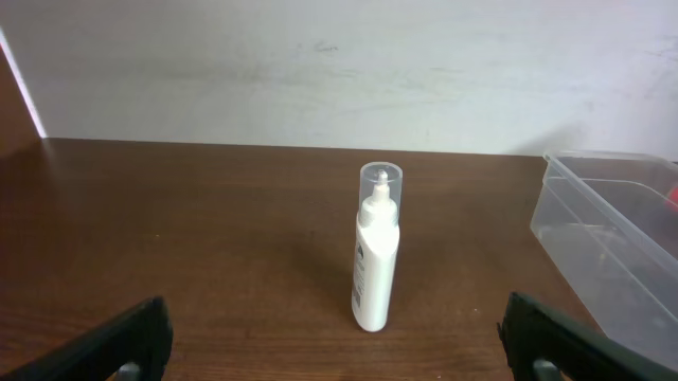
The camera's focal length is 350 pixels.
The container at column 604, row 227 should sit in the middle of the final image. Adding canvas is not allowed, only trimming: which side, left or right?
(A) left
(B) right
(A)
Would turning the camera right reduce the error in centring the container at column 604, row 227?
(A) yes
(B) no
(A)
